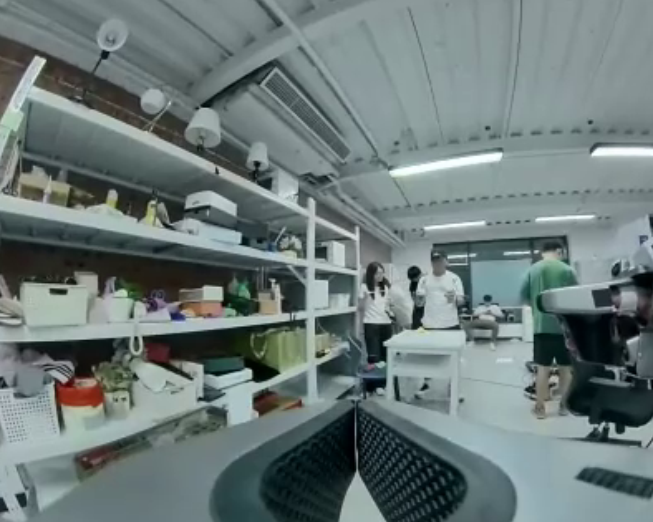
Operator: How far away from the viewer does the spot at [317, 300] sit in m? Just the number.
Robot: 2.17
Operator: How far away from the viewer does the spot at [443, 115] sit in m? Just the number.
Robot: 2.09
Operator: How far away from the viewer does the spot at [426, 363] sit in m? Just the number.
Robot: 1.78
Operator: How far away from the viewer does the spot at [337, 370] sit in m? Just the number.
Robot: 2.85
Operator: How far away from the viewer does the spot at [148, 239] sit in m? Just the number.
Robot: 1.07
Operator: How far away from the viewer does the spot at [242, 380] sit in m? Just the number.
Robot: 1.40
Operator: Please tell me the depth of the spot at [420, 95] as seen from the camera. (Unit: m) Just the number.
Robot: 1.88
